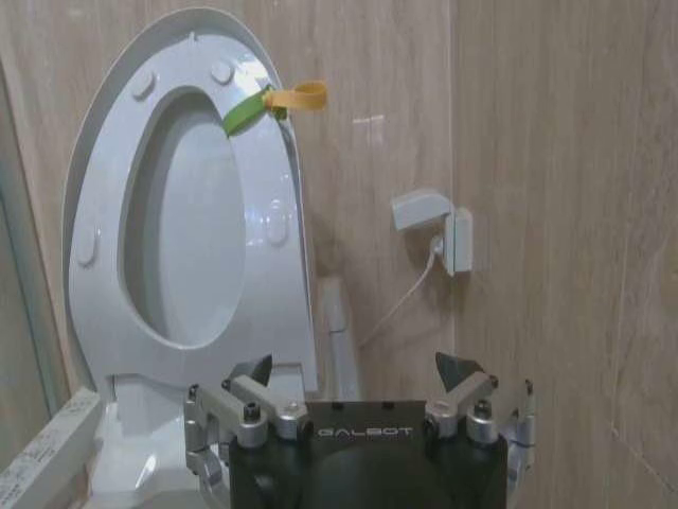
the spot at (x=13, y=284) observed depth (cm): 88
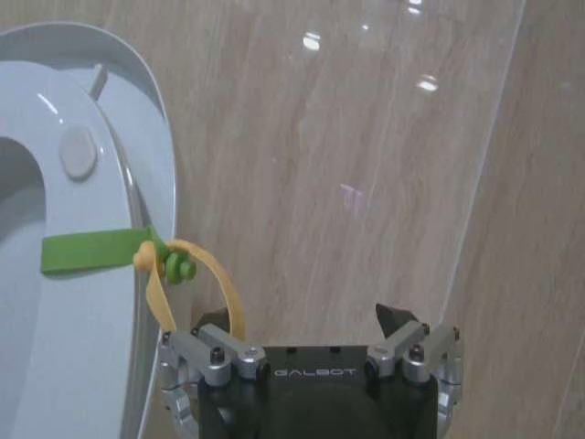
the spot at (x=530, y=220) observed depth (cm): 38
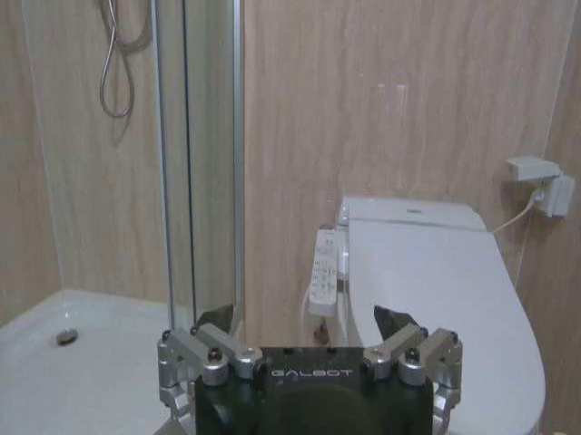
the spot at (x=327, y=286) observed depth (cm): 73
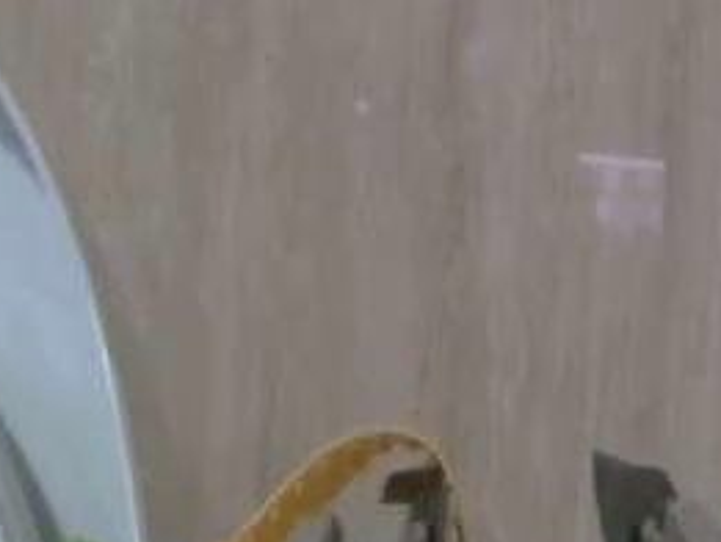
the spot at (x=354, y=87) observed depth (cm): 50
